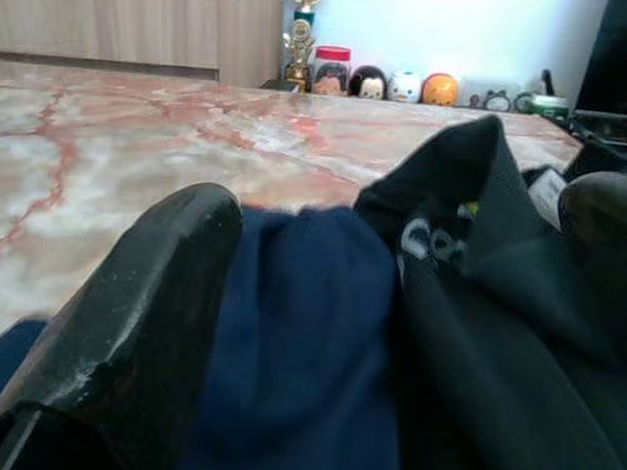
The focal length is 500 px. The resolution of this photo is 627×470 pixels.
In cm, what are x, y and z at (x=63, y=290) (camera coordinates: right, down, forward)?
(-13.7, 3.0, 27.8)

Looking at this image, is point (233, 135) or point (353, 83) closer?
point (233, 135)

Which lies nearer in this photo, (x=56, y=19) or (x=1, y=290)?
(x=1, y=290)

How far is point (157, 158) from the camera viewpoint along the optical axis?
0.494 metres

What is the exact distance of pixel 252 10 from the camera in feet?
3.328

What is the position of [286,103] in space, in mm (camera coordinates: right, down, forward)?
(-39, -196, 737)

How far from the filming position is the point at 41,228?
0.343 m

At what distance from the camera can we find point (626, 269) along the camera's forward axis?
0.078 meters

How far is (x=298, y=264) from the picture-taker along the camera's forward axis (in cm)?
16.9

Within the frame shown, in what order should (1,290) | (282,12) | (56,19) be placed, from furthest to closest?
(282,12) → (56,19) → (1,290)

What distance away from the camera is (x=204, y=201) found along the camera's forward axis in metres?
0.080

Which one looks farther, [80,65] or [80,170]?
[80,65]

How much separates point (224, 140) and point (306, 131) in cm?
10.7

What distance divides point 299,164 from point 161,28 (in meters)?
0.609

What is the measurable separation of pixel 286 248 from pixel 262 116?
0.514 metres

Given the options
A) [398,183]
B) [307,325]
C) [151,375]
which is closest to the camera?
[151,375]

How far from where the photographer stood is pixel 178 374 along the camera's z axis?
0.065 metres

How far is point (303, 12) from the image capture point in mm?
1163

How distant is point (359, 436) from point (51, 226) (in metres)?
0.290

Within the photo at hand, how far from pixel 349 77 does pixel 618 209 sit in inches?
43.56

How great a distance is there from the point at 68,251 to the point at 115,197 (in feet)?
0.299

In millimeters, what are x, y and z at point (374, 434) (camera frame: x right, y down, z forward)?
(17, 56, 143)

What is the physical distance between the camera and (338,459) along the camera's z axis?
0.135m
